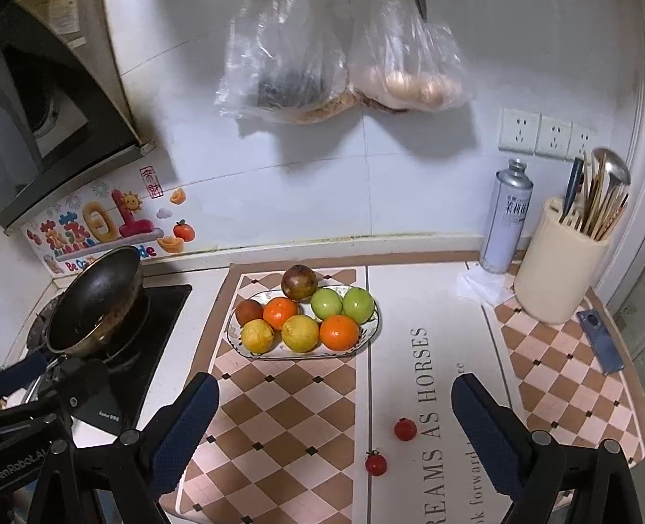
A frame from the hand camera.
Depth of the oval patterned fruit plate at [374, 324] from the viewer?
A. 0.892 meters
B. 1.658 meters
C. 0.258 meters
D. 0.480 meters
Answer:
D
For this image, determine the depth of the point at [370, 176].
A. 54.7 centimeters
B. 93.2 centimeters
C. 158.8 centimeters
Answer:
A
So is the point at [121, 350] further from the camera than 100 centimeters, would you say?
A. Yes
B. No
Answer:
B
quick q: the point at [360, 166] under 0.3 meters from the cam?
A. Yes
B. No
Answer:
B
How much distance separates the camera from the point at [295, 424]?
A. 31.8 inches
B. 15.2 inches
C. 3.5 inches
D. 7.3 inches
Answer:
B
